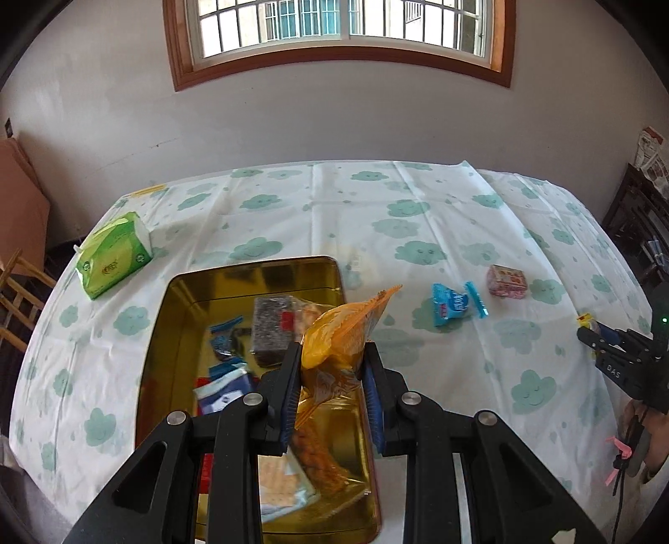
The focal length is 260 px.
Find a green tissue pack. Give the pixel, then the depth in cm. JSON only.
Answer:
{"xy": [113, 253], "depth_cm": 27.5}

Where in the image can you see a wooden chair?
(17, 301)

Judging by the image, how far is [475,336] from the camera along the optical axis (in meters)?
0.233

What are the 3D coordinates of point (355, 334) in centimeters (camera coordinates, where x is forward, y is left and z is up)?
(10.3, -0.9, -2.0)

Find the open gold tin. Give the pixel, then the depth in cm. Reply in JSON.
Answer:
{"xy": [176, 318], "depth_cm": 23.2}

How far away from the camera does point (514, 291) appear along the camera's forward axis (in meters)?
0.251

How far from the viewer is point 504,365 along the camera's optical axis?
0.684ft

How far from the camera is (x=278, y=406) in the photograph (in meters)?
0.073

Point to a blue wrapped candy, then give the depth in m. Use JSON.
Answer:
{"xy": [454, 304], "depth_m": 0.235}

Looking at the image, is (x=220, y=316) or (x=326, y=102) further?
(x=326, y=102)

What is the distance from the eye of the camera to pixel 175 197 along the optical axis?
17.62 inches

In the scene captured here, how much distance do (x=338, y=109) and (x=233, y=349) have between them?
1.076m

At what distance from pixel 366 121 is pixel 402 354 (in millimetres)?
1071

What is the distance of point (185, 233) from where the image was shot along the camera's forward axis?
0.358 m

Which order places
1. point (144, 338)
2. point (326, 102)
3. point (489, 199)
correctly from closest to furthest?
point (144, 338) → point (489, 199) → point (326, 102)

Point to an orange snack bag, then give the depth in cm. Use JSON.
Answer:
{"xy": [341, 335], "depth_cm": 10.0}

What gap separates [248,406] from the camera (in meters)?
0.070

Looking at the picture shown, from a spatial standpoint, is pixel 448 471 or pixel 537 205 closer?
pixel 448 471

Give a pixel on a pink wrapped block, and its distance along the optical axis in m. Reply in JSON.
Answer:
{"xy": [506, 283], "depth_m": 0.247}

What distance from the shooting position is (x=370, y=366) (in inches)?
3.72

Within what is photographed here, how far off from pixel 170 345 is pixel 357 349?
20.9 centimetres

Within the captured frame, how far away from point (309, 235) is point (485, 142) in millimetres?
1209

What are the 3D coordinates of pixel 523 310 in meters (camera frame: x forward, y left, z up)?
(0.248, -0.229, -0.032)
